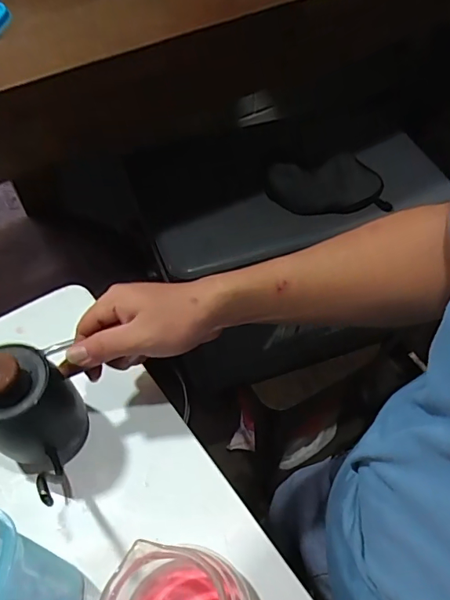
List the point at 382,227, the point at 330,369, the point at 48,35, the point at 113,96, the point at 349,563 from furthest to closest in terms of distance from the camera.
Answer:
the point at 330,369 > the point at 113,96 > the point at 48,35 > the point at 382,227 > the point at 349,563

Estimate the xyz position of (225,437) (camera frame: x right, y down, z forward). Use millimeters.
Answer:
(4, 432, 1388)

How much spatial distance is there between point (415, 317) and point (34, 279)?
2.054ft

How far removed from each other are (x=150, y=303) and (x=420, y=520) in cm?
24.4

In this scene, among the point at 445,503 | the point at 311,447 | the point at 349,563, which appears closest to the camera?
the point at 445,503

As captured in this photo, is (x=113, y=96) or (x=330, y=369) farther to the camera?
(x=330, y=369)

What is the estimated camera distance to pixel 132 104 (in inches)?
23.51

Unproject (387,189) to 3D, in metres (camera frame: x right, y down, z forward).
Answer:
(0.273, -0.173, 0.807)

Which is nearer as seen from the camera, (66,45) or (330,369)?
(66,45)

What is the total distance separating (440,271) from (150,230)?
56.1 centimetres

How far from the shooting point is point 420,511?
25.1 centimetres

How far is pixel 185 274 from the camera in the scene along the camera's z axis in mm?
689

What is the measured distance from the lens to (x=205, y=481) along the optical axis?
38.9 cm

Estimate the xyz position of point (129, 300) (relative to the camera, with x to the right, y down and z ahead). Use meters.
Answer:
(-0.073, 0.004, 0.374)

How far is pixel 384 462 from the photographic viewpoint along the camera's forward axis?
29.8cm

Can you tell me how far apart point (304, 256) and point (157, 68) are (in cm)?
27.6

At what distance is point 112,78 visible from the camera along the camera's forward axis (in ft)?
1.727

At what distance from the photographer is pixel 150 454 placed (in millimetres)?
404

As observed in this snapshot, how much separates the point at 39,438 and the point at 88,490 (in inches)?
2.40

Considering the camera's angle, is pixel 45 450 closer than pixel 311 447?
Yes

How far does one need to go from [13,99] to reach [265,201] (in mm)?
409

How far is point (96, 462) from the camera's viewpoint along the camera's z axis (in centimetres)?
39.8

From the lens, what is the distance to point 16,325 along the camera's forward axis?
0.502 m
